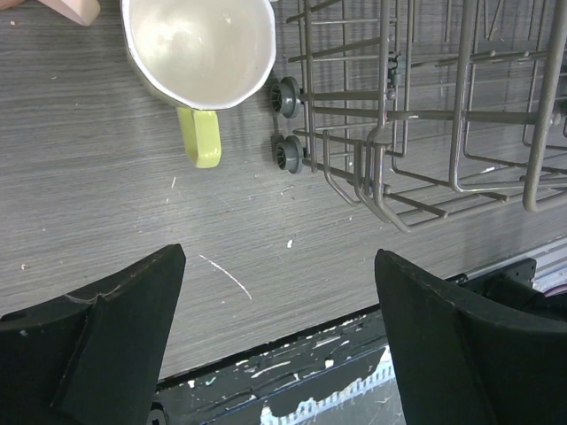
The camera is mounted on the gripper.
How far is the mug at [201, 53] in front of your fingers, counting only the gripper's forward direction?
The mug at [201, 53] is 193 millimeters ahead.
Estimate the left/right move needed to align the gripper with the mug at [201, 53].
That's 64 millimeters left.
